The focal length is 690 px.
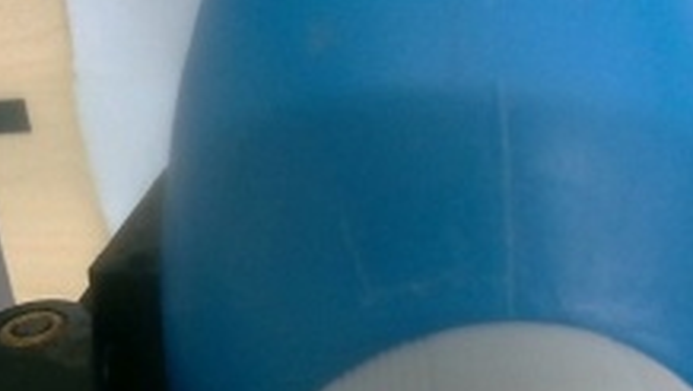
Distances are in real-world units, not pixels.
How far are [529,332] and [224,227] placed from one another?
0.104 feet

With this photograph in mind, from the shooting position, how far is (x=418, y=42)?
0.066 metres

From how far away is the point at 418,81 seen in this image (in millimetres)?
65

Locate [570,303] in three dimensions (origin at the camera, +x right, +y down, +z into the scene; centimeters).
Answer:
(2.1, 1.0, 6.4)

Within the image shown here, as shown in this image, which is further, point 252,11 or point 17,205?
point 17,205

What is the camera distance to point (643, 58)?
68 mm

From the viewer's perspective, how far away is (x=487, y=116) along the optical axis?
64 mm

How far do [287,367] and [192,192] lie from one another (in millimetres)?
21

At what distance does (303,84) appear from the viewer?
68mm

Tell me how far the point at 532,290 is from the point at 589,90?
0.79 inches

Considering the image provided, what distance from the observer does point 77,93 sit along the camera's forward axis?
0.413m

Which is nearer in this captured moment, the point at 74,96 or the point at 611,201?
the point at 611,201

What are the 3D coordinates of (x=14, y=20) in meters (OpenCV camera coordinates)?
(-0.199, -0.105, 0.408)

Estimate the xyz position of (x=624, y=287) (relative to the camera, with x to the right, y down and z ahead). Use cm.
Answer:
(2.6, 0.9, 6.5)

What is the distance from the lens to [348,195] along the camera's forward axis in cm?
6.6

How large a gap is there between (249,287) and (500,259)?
0.081 ft

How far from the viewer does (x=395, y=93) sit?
6.5 cm

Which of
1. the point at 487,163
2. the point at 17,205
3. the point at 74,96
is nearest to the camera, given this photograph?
the point at 487,163

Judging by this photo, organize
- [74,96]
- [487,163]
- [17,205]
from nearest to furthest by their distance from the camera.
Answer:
[487,163] → [74,96] → [17,205]

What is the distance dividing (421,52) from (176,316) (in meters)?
0.039

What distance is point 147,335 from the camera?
0.084m
